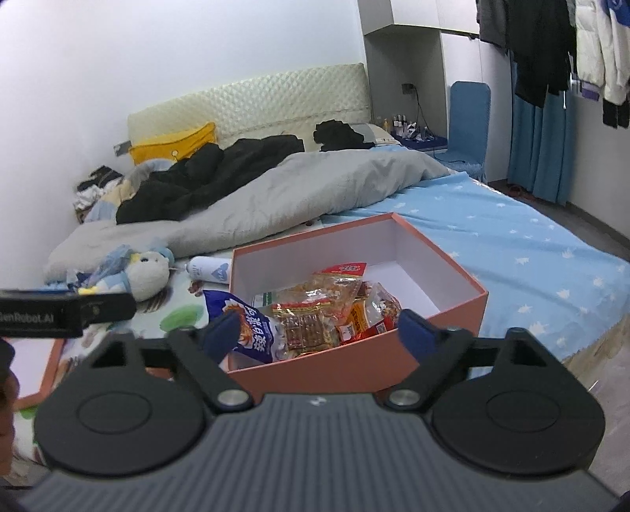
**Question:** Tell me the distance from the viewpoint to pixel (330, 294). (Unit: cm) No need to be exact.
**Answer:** About 49 centimeters.

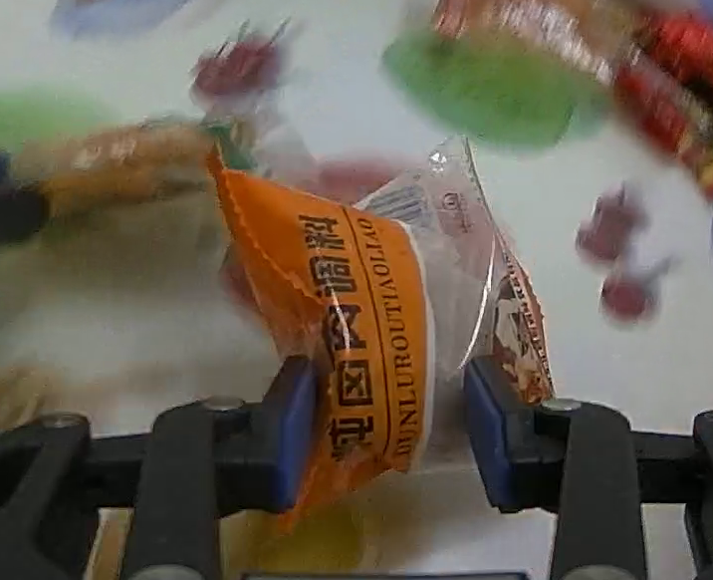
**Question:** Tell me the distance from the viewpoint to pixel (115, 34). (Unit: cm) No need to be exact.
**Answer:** About 32 centimeters.

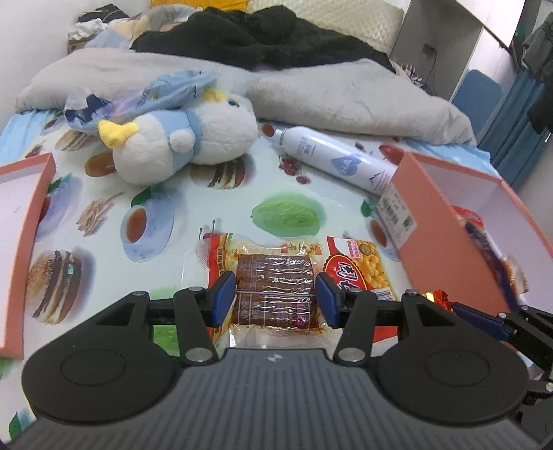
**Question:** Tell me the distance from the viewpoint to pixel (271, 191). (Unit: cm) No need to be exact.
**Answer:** About 38 centimeters.

